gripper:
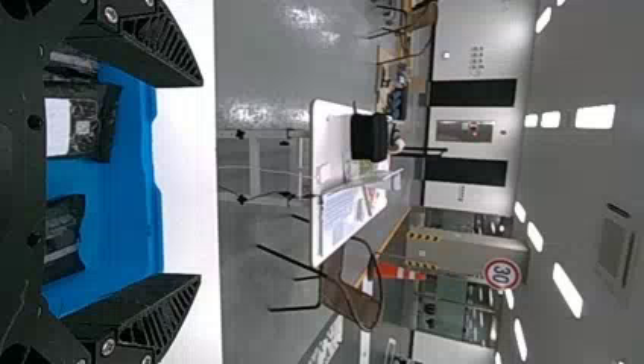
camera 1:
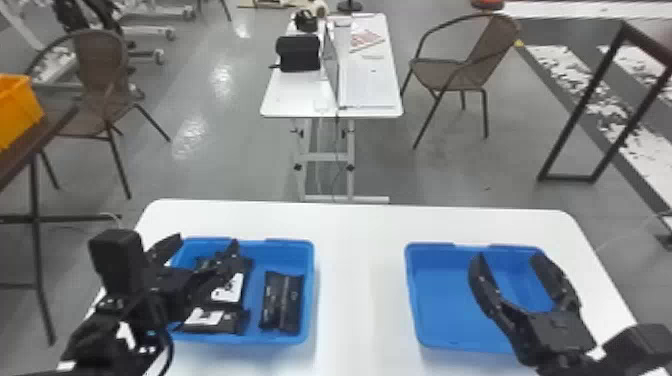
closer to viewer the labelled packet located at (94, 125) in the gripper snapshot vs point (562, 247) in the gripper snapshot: The labelled packet located at (94, 125) in the gripper snapshot
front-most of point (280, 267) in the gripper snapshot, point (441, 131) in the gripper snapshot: Point (280, 267) in the gripper snapshot
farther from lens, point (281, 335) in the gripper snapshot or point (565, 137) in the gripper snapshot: Point (565, 137) in the gripper snapshot
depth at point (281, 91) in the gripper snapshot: 2.24m
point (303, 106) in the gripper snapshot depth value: 2.55m
